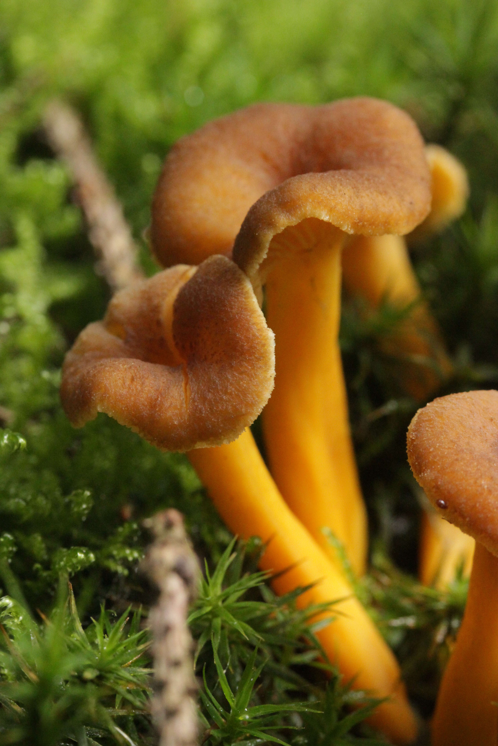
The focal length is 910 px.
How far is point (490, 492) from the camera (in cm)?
8.7
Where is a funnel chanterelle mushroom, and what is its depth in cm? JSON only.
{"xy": [296, 266], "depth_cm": 11.0}
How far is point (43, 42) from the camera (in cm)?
16.9
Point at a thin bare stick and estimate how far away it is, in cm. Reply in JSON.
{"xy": [94, 197], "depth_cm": 15.1}
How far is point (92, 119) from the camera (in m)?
0.167
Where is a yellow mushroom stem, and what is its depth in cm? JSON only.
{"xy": [311, 388], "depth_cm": 11.8}
